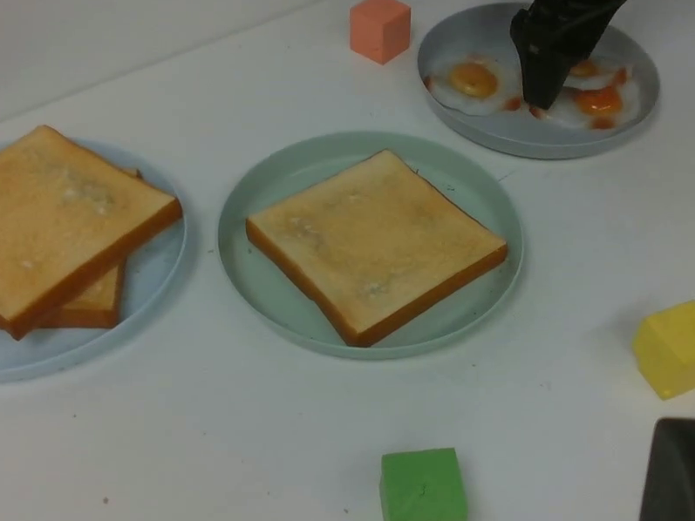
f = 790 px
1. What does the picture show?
A white surface holds plates of bread slices and fried eggs along with several colored blocks, with black gripper parts at the edges.
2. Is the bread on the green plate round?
No, the bread on the green plate is square.
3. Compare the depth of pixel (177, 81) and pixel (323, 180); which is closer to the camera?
Pixel (323, 180).
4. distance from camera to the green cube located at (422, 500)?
About 0.337 m.
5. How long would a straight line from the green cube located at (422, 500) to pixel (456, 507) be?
About 0.015 m.
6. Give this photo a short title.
Toast, Eggs and Colorful Blocks
